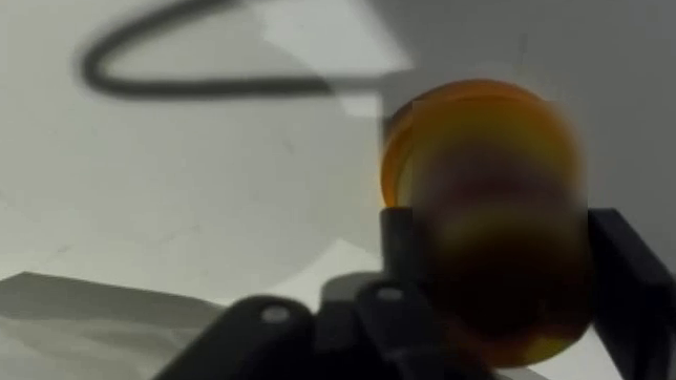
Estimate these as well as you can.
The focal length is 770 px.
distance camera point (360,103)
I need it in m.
0.20 metres
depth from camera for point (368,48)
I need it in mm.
189 millimetres
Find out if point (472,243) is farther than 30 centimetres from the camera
Nope
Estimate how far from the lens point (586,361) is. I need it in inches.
10 inches
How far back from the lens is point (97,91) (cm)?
20 centimetres
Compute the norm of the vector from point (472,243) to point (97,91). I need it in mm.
106 millimetres
